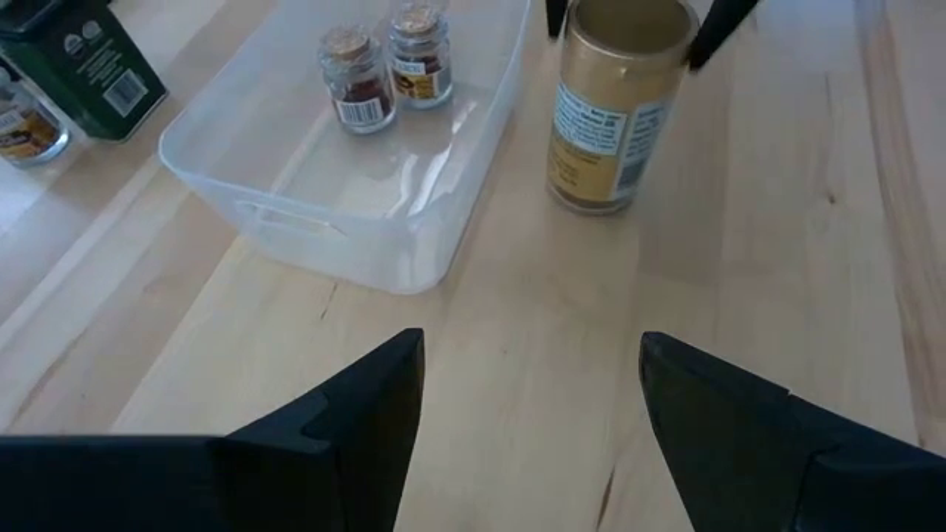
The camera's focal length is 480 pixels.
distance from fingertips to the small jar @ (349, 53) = 24cm.
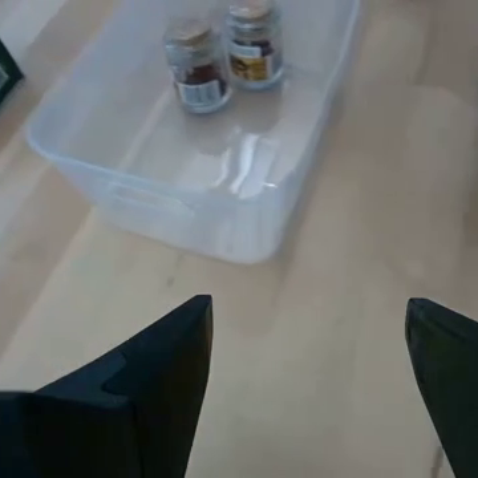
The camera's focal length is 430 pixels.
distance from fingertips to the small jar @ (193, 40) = 23cm.
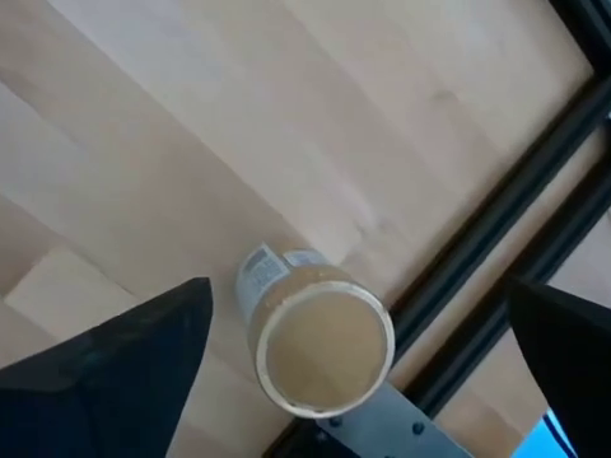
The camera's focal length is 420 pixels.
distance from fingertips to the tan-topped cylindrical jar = 6cm.
